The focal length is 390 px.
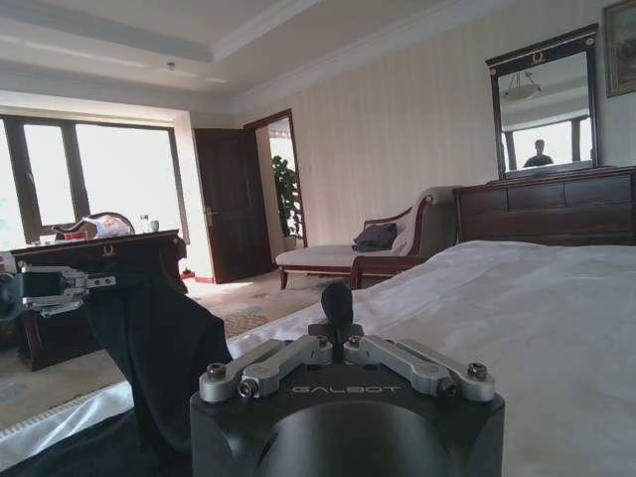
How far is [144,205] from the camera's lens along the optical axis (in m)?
5.45

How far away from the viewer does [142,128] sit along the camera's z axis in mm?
5463

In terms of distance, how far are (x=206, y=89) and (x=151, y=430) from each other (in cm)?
509.8

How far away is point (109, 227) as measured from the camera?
123.58 inches

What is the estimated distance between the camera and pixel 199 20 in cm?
339.7

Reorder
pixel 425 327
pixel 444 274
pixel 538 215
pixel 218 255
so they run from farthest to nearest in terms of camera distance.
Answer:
pixel 218 255 > pixel 538 215 > pixel 444 274 > pixel 425 327

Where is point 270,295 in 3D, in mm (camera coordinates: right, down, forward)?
(-445, 556, 4017)

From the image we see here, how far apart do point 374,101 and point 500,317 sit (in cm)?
369.7

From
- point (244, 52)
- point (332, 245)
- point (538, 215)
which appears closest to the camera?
point (538, 215)

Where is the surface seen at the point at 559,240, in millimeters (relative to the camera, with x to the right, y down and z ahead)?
(1698, -6, 2663)

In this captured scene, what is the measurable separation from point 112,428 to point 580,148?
3.42 metres

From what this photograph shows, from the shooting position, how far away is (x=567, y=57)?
9.325 feet

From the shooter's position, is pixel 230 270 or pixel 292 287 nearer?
pixel 292 287

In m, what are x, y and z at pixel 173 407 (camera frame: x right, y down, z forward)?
(-0.153, 0.181, 0.420)

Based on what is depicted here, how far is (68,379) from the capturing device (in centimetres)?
234.6

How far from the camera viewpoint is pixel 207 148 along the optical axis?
5012 mm

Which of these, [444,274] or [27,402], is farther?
[27,402]

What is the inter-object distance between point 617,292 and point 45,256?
303.2 cm

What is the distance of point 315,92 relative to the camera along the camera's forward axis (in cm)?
450.6

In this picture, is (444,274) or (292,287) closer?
(444,274)

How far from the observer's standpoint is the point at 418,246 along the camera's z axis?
3.12 metres

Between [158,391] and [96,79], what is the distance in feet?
15.55

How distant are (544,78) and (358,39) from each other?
1.80 metres
